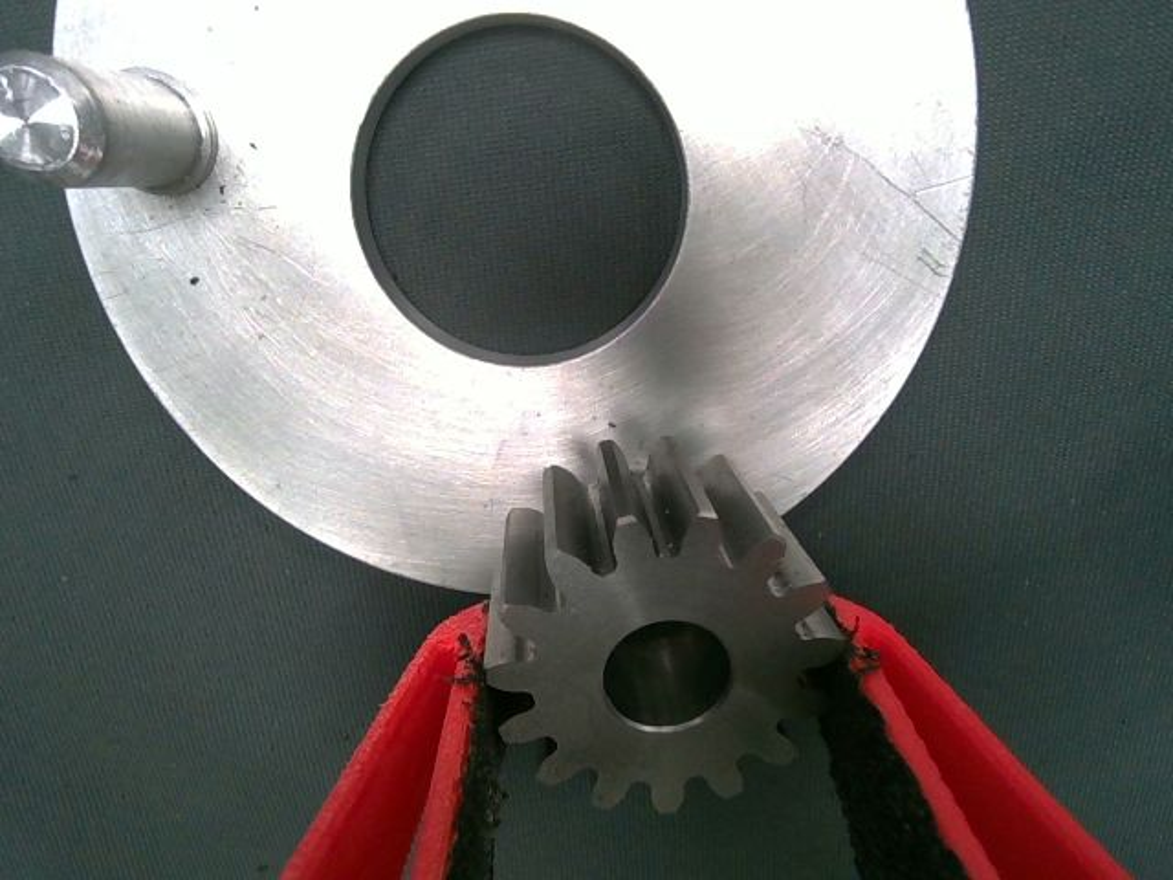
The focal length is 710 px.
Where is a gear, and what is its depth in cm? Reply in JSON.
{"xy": [657, 615], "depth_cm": 7.8}
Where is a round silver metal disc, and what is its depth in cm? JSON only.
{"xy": [825, 114], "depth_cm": 10.2}
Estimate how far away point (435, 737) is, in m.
0.077
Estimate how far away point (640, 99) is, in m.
0.107
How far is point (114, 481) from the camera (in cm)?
12.8
